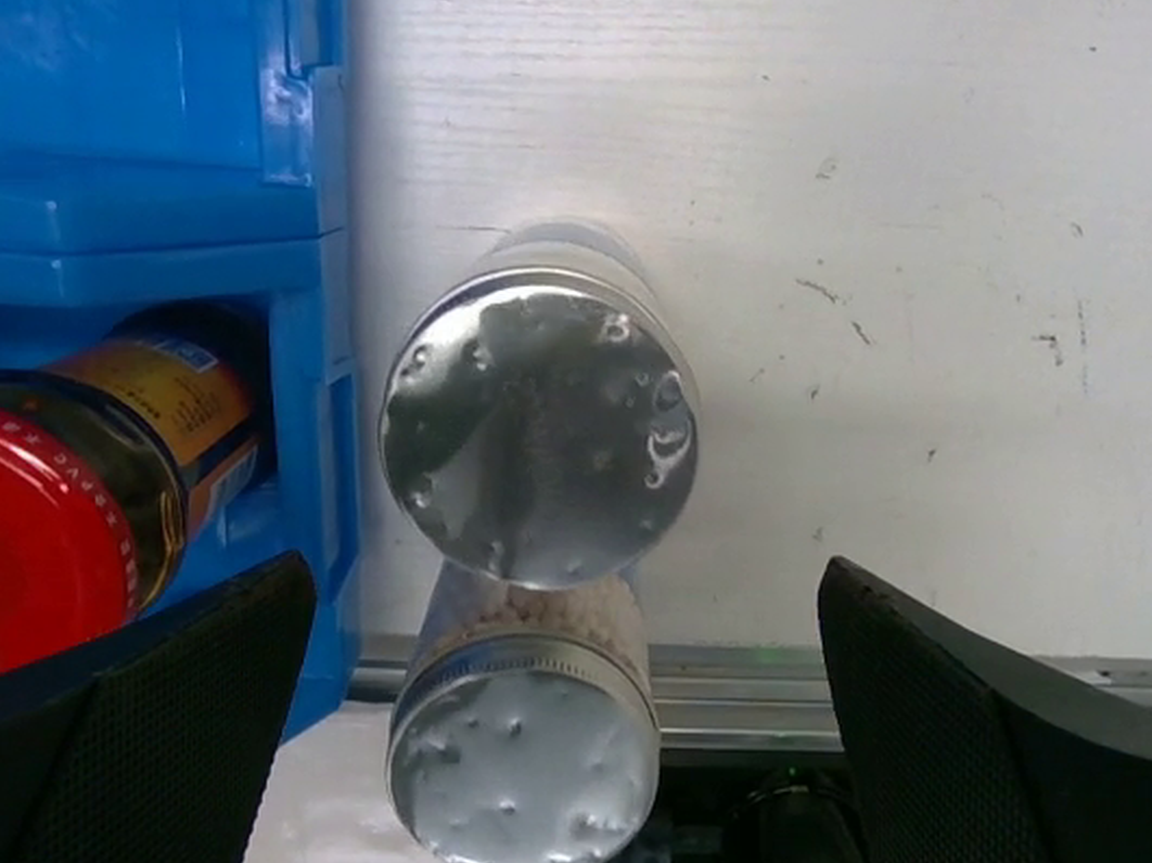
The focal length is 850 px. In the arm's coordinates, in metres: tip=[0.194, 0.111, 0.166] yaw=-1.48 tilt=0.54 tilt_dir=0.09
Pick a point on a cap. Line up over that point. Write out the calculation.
Cap: pixel (539, 408)
Where the gripper would land: (565, 554)
Error right in the picture ~ -0.005 m
Error up in the picture ~ 0.028 m
Picture right, in the arm's axes = (cos(yaw), sin(yaw)) = (cos(-1.48), sin(-1.48)) = (0.091, -0.996)
Picture up, in the arm's axes = (-sin(yaw), cos(yaw)) = (0.996, 0.091)
Move = error right * picture right + error up * picture up = -0.005 * (0.091, -0.996) + 0.028 * (0.996, 0.091) = (0.027, 0.008) m
New position = tip + move = (0.194, 0.111) + (0.027, 0.008) = (0.221, 0.119) m
Distance to move = sqrt(0.027**2 + 0.008**2) = 0.028 m
Lined up already (within 0.02 m)? 0.028 >= 0.02, so no
